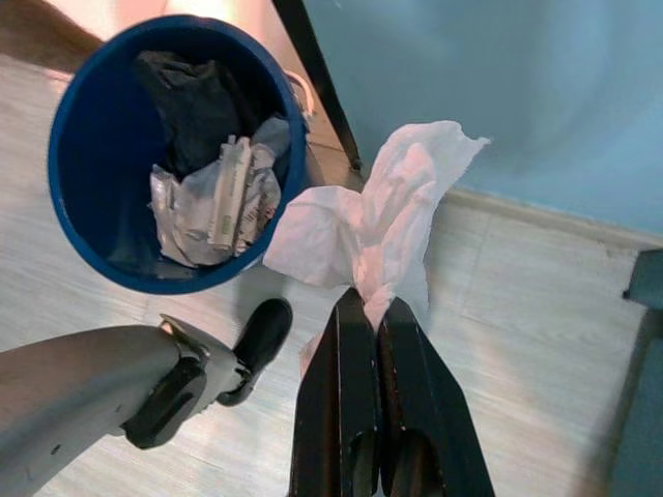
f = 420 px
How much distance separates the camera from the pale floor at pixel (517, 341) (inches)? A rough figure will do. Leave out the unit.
23
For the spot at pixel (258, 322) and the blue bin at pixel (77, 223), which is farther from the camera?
spot at pixel (258, 322)
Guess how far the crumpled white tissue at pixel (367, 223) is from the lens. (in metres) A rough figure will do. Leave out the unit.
0.11
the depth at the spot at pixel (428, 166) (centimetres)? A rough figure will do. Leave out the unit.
10
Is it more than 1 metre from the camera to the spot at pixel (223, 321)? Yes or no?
No.
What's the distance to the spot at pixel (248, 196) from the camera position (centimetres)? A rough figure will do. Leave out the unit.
52
